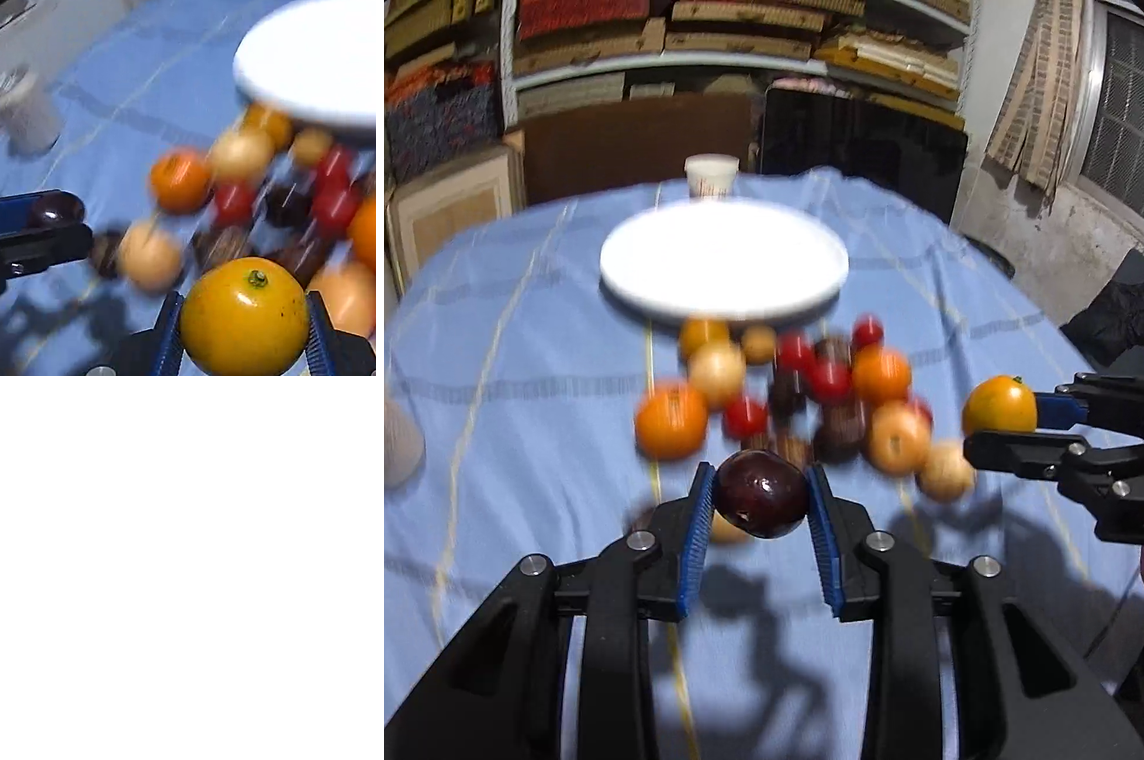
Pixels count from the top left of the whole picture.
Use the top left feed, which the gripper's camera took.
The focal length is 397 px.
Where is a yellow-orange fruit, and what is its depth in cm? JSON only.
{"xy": [242, 320], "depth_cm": 9.9}
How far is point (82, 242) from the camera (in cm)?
16.4
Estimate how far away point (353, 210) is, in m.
0.228
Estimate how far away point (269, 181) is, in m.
0.289
